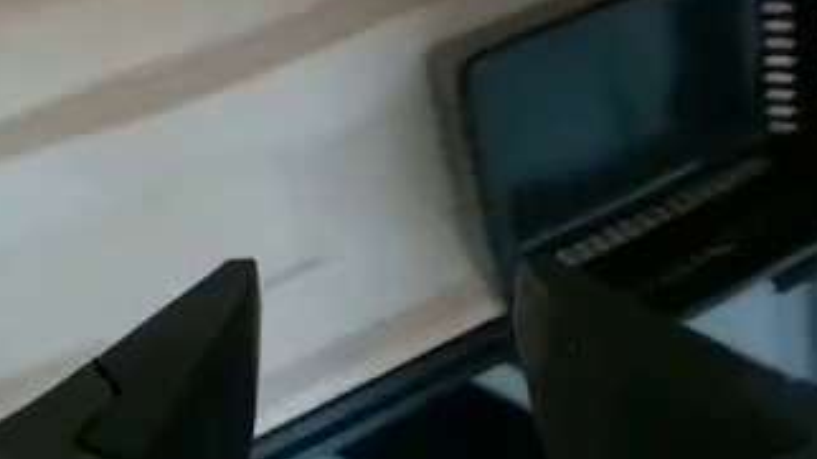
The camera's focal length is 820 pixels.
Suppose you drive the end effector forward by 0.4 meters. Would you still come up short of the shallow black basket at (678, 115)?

No

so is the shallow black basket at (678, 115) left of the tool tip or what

No

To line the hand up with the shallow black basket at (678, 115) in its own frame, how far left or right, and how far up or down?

0.129 meters right, 0.037 meters down

